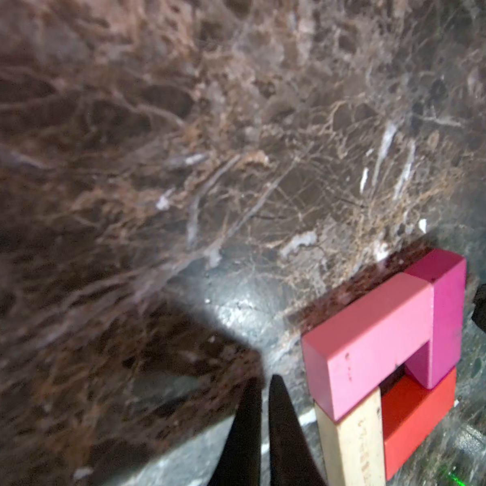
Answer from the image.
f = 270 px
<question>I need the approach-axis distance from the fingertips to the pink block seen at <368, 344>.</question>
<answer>10 mm</answer>
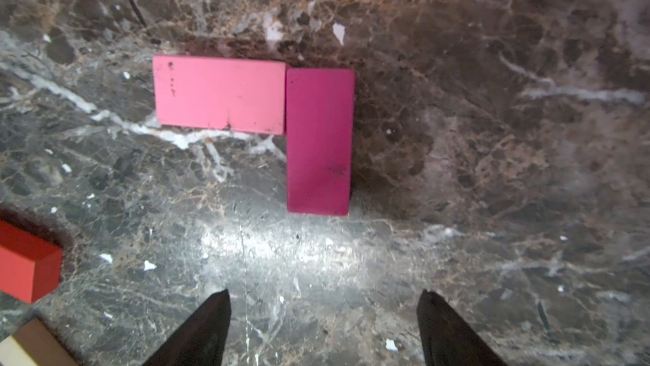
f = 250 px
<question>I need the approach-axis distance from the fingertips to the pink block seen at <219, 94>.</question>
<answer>48 mm</answer>
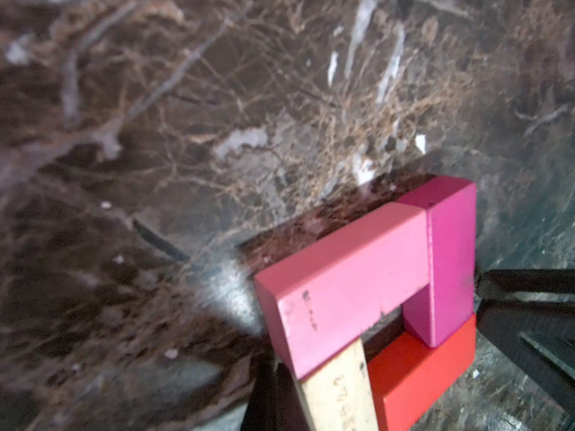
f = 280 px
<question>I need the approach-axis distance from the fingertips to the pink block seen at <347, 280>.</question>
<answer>5 mm</answer>
